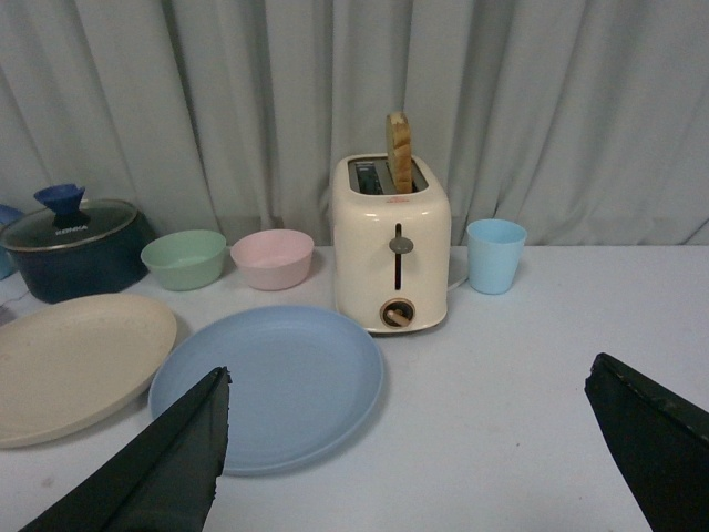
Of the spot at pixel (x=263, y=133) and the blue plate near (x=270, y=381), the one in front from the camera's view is the blue plate near (x=270, y=381).
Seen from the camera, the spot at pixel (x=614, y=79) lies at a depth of 56cm.
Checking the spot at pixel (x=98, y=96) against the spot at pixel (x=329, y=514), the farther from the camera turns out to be the spot at pixel (x=98, y=96).
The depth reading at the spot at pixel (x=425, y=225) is 45cm.
